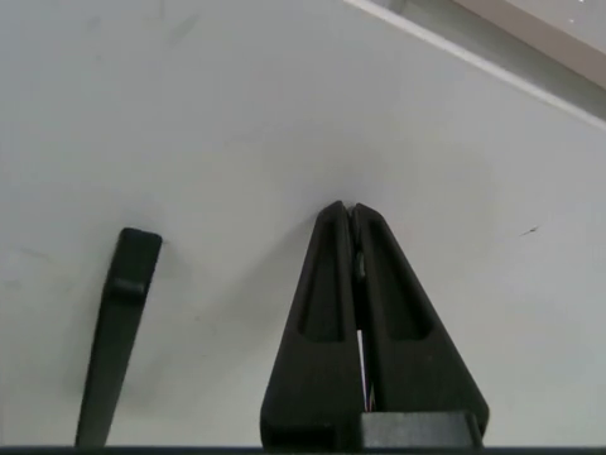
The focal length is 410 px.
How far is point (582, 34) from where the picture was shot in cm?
28.7

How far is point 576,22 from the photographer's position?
0.960 feet

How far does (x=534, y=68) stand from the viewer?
0.325 meters

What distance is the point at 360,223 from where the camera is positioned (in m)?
0.109

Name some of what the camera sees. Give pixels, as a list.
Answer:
- handle (115, 333)
